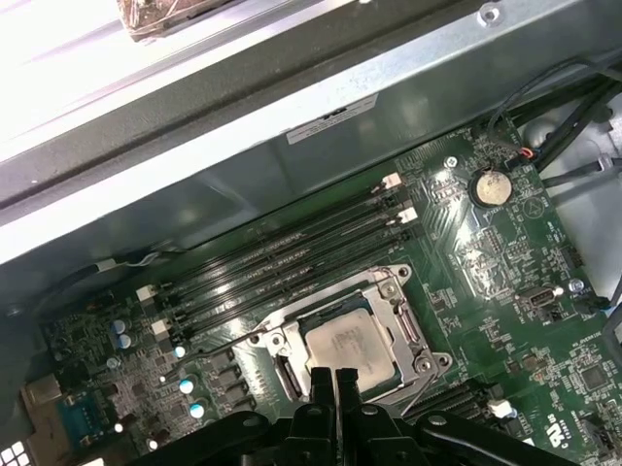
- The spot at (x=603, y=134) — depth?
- About 9.4 in.
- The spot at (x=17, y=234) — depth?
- About 3.0 in.
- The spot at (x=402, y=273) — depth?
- About 8.8 in.
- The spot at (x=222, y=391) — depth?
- About 8.7 in.
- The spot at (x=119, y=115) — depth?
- About 3.0 in.
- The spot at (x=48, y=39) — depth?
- About 10.1 in.
